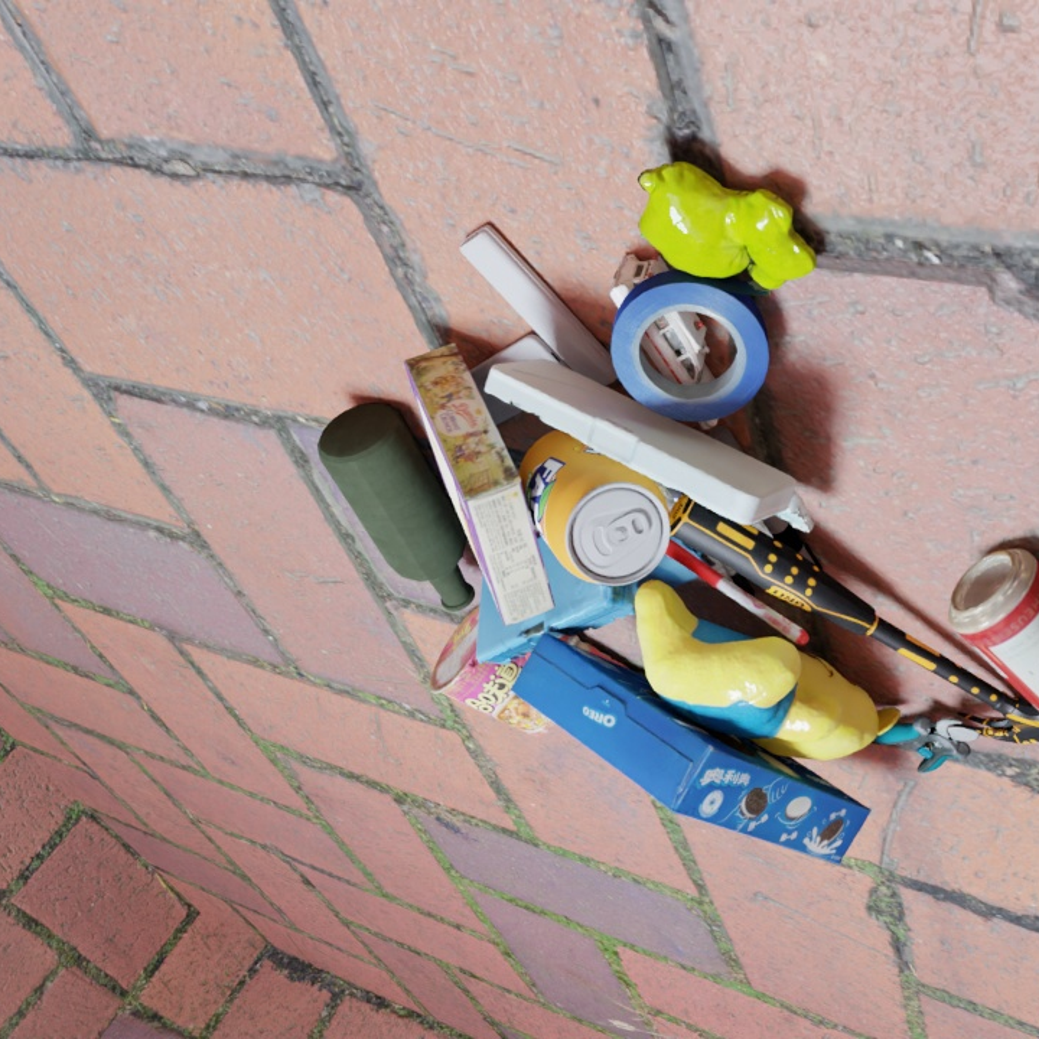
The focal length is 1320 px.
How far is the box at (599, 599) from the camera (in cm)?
106.8
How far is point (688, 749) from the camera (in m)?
1.00
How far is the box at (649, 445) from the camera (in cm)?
83.6
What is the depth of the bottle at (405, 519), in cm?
109.6
